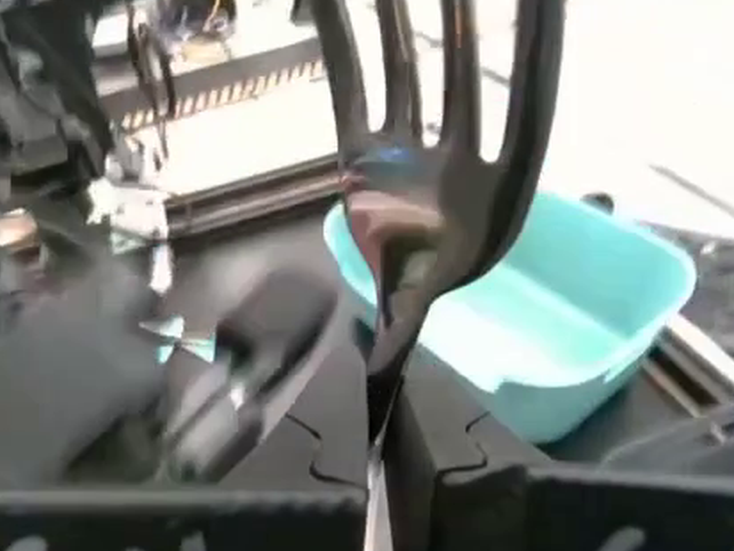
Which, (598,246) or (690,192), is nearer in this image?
(598,246)

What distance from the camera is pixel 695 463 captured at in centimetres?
27.4

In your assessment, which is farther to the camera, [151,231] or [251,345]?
[151,231]

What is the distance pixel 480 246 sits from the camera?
8.0 centimetres

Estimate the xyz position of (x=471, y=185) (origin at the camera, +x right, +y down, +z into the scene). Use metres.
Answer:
(0.014, -0.012, 0.079)

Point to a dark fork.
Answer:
(439, 160)

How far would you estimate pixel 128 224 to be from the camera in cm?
51.2

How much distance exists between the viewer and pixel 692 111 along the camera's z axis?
2.37 meters

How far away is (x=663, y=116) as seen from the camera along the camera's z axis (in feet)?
7.75

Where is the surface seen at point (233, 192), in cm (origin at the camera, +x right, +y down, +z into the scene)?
(-13.0, -8.0, 54.4)

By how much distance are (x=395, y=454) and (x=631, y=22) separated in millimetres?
3600

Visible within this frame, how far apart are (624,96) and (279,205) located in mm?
2382

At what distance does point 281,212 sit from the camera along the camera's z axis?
0.54 metres

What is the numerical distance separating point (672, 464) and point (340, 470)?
9.96 inches

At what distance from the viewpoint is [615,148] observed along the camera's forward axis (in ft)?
7.24

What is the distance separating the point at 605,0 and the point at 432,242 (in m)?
3.92

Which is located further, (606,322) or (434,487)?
(606,322)

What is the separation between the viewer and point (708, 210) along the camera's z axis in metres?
1.88
